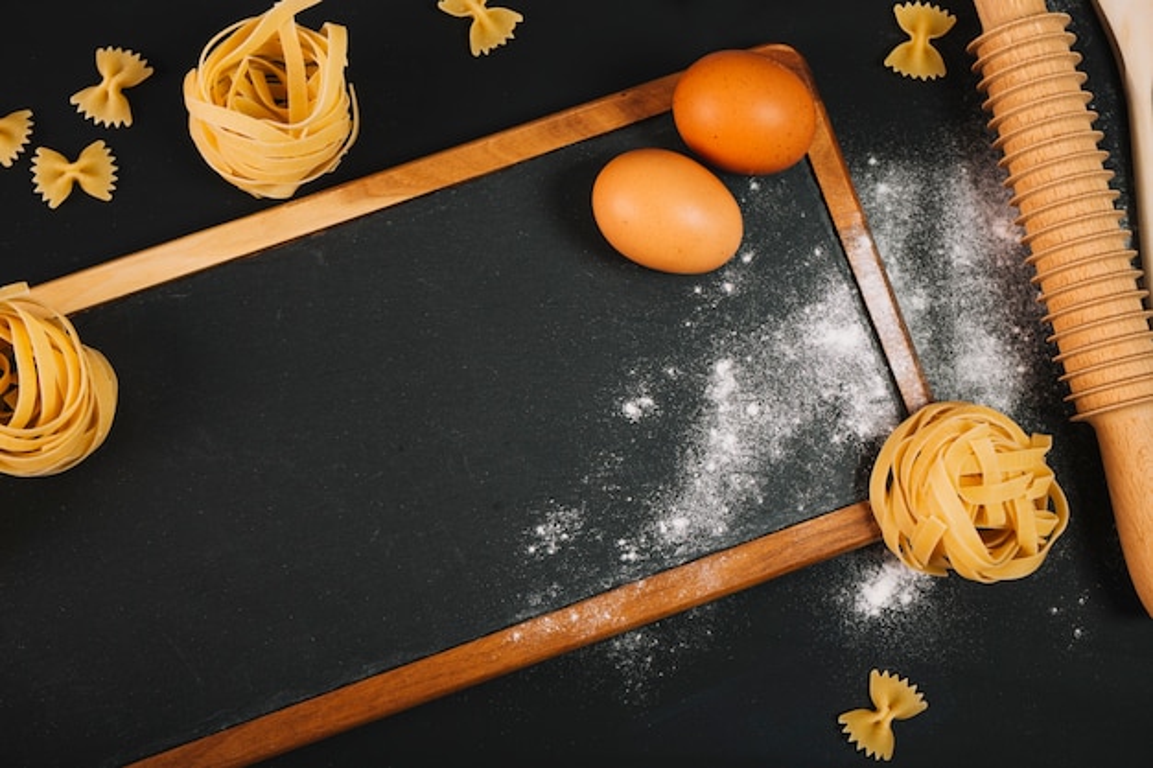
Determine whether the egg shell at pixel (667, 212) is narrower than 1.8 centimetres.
Nope

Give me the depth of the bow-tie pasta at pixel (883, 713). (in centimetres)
64.3

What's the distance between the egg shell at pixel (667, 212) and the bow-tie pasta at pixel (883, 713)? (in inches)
8.1

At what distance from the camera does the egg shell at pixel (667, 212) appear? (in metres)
0.594

